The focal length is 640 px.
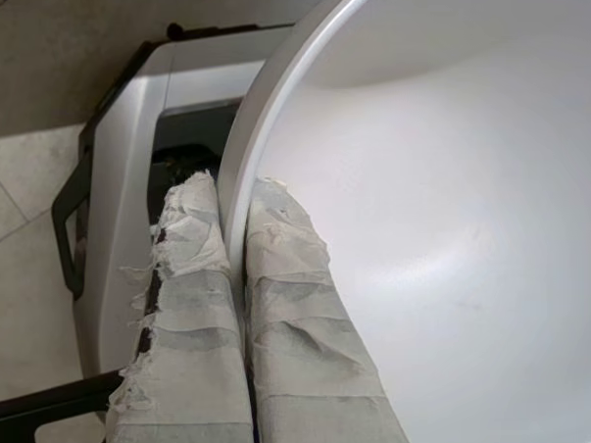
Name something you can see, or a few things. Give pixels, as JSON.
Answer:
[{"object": "white bowl", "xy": [529, 201]}]

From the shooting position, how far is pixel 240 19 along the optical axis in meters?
1.128

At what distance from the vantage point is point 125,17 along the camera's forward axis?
1047 mm

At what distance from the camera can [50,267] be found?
109.8cm

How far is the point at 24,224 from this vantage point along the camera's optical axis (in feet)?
3.486

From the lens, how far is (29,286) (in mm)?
1093

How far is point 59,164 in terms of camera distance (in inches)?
41.81

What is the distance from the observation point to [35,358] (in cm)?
113.1

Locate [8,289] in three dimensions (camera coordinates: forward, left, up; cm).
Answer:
(107.8, 52.1, -12.4)

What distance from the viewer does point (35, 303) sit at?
1.104 metres
